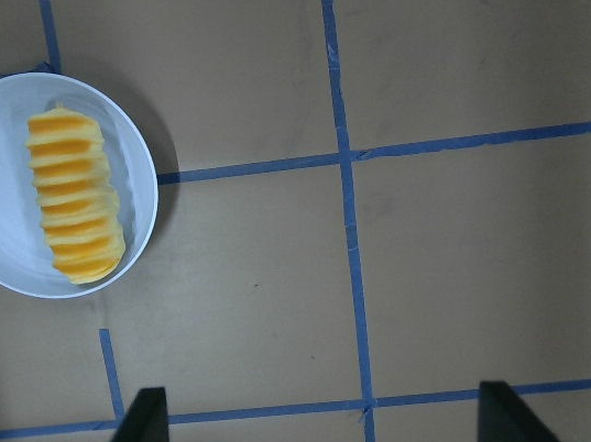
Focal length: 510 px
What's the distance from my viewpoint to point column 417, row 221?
~46.6 cm
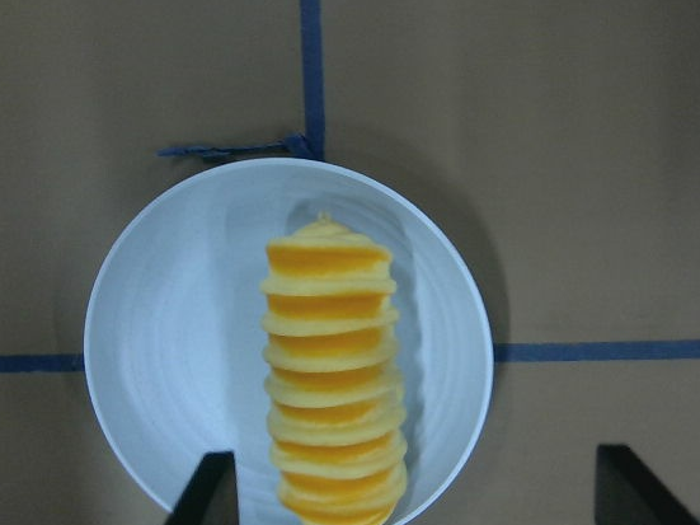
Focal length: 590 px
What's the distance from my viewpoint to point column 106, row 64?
~29.6 cm
